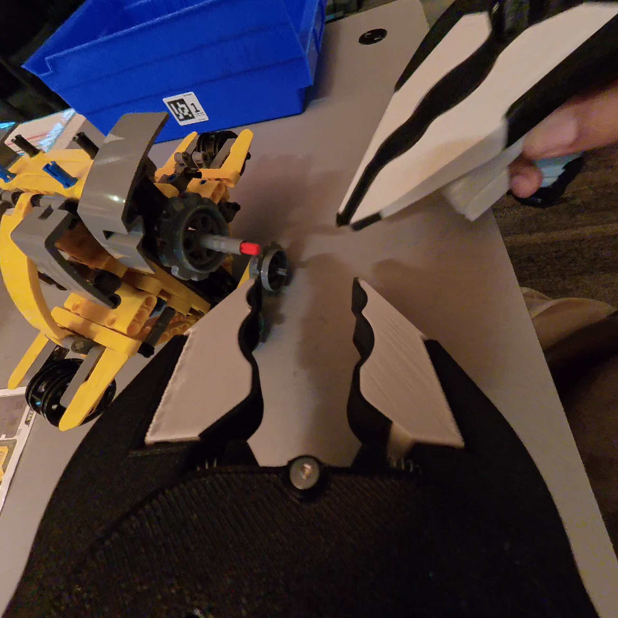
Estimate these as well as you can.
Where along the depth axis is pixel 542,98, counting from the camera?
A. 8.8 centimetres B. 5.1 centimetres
A
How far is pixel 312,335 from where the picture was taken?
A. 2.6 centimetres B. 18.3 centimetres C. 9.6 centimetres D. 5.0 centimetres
B
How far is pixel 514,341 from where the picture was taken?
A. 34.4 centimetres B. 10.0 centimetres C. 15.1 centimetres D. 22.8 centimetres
C
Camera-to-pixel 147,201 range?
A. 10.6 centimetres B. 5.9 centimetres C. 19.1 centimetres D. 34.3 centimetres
A
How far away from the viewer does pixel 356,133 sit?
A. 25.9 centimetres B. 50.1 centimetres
A
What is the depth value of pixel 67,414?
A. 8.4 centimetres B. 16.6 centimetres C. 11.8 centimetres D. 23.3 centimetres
C
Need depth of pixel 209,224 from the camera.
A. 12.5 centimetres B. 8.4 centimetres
A
